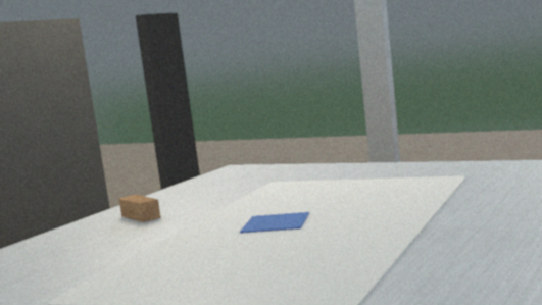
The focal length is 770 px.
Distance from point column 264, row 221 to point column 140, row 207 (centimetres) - 15 cm
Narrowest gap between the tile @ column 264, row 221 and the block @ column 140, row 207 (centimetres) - 11 cm
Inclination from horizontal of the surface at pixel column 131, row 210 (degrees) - 90°
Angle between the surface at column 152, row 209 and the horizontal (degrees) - 90°
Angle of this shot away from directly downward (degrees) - 81°
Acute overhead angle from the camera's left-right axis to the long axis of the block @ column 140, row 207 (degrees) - 54°
